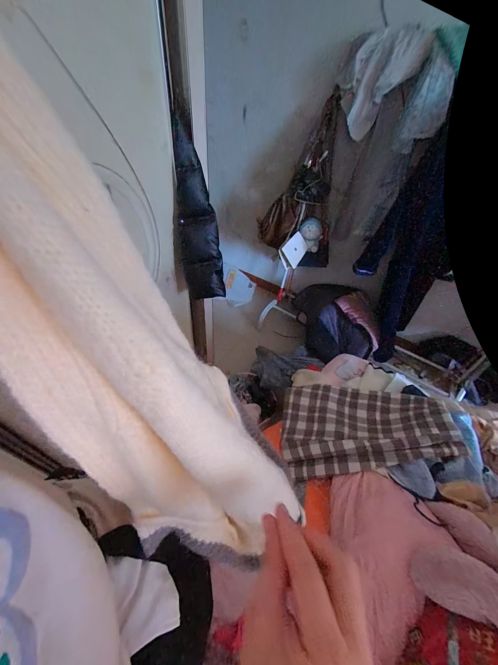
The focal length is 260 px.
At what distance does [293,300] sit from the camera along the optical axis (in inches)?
73.78

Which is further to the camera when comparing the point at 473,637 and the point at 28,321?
the point at 473,637

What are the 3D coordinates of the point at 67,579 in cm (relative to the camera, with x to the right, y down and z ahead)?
(-13.7, 18.7, 19.5)

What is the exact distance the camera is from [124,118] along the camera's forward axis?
49.8 cm

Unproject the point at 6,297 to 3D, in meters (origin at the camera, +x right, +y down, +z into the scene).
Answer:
(-0.111, -0.016, 0.117)

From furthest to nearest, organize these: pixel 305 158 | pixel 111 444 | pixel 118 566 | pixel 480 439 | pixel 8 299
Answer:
pixel 305 158 → pixel 480 439 → pixel 118 566 → pixel 111 444 → pixel 8 299

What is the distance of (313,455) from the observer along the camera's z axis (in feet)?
2.167

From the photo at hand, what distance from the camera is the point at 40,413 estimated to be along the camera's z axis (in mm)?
145

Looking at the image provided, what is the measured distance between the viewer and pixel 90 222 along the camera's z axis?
0.136 meters

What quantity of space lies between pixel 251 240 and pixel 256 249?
7.7 cm

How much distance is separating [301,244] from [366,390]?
1061mm

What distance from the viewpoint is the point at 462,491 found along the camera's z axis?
52.2 centimetres

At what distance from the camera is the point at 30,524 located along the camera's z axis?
188 mm

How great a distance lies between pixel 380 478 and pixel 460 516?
0.452 feet

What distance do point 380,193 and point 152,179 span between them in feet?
3.977

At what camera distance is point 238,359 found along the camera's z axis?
191.8cm

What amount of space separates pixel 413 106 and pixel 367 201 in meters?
0.420

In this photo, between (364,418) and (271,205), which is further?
(271,205)

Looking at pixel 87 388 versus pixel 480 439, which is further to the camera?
pixel 480 439

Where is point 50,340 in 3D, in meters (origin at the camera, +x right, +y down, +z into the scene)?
(-0.106, 0.004, 0.137)

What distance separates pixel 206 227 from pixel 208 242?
4.4cm

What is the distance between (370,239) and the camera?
1.512m

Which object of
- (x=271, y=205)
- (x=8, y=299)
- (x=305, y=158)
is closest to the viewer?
(x=8, y=299)
